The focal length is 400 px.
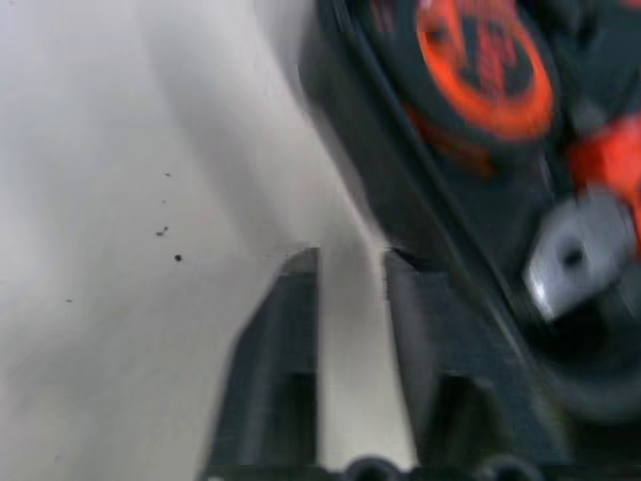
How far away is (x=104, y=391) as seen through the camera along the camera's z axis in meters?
0.093

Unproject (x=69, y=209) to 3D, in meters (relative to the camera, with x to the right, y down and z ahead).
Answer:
(-0.064, -0.008, 0.099)

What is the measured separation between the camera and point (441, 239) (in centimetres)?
9.2

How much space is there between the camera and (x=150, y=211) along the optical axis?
0.105 m

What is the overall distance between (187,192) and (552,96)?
109 mm

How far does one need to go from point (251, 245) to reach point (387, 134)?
0.154 ft

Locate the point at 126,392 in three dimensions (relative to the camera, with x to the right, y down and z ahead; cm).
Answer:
(-4.7, 3.6, 9.4)

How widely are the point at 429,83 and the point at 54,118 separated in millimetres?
98

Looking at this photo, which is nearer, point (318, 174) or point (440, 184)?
point (440, 184)

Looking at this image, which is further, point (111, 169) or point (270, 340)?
point (111, 169)

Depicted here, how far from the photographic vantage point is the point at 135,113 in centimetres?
10.9

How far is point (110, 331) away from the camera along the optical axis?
9.6 cm

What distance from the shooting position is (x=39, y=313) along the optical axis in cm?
9.2

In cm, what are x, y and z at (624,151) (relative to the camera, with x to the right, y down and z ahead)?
(9.2, -2.7, 11.7)

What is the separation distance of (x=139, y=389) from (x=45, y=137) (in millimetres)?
69

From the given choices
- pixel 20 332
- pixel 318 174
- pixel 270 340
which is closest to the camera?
pixel 270 340

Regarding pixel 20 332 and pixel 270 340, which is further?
pixel 20 332

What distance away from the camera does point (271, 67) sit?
0.123m

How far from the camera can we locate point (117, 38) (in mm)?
111

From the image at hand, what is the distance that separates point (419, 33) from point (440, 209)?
0.152 feet

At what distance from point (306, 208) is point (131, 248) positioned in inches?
1.92

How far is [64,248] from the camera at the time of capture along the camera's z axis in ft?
0.318

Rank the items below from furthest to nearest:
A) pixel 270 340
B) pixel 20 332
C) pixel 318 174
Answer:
1. pixel 318 174
2. pixel 20 332
3. pixel 270 340
